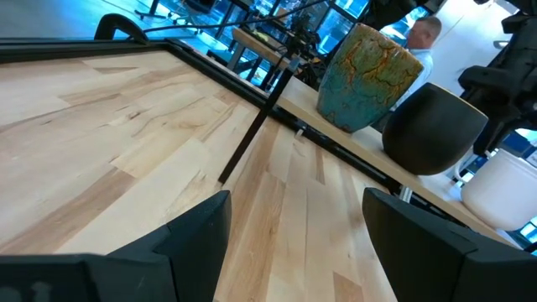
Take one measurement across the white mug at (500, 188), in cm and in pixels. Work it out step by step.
True span ≈ 10.7 cm
Edges: (491, 157), (513, 230)
Apparent span = sqrt((513 - 491)^2 + (230 - 157)^2) = 76 px
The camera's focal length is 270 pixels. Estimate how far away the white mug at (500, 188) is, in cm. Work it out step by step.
Depth = focal length * true span / apparent span = 270 * 10.7 / 76 = 38.0 cm
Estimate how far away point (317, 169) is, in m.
0.62
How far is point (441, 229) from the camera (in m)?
0.07
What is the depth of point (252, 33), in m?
2.09
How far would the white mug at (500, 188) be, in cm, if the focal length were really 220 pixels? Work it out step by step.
Depth = focal length * true span / apparent span = 220 * 10.7 / 76 = 31.0 cm
